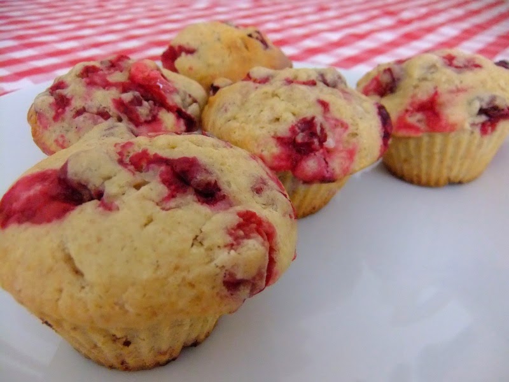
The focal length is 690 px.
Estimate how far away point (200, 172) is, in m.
0.206
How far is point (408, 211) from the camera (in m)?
0.289
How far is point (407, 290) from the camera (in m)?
0.248
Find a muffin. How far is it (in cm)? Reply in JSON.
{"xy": [300, 128], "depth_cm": 25.5}
